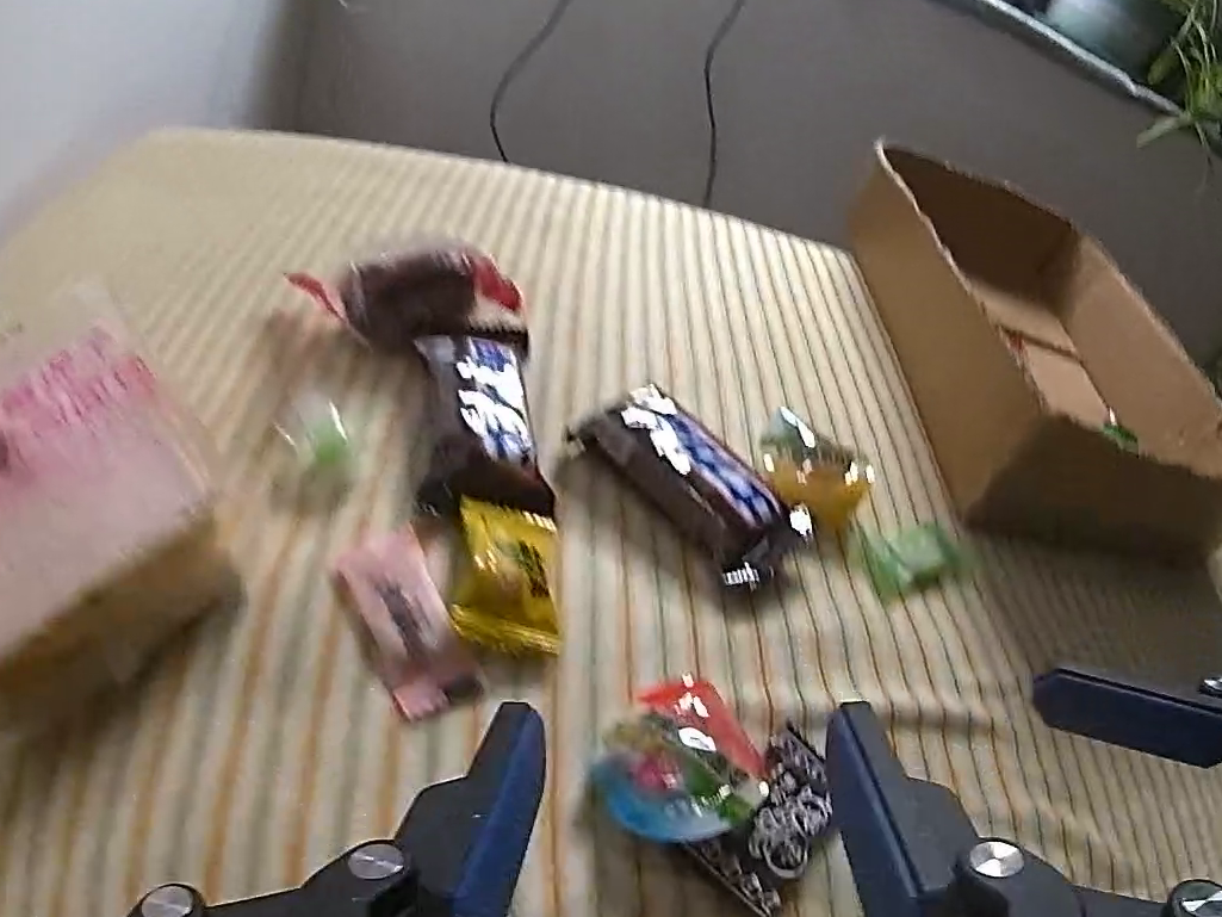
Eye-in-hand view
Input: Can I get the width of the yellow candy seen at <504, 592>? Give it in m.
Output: 0.024 metres
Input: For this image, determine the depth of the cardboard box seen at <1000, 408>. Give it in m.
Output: 0.254 metres
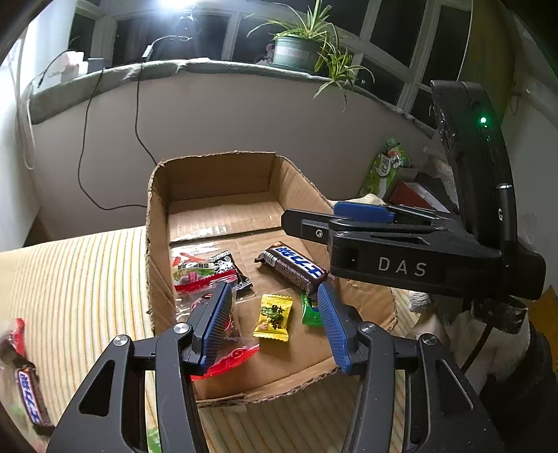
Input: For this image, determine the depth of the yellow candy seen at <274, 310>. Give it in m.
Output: 0.173 metres
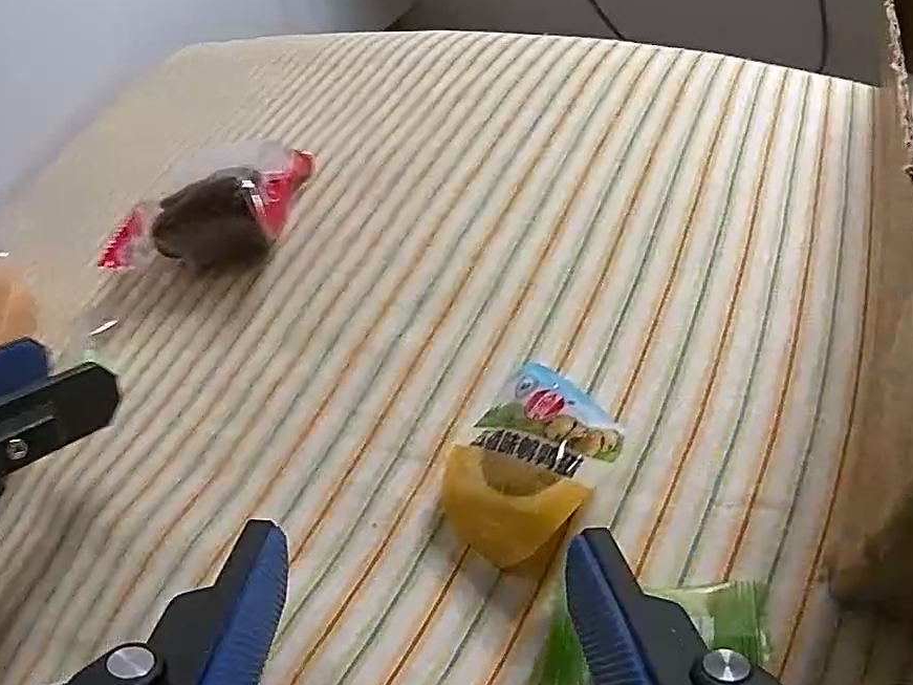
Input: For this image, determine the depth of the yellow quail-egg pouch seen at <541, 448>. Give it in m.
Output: 0.133 metres
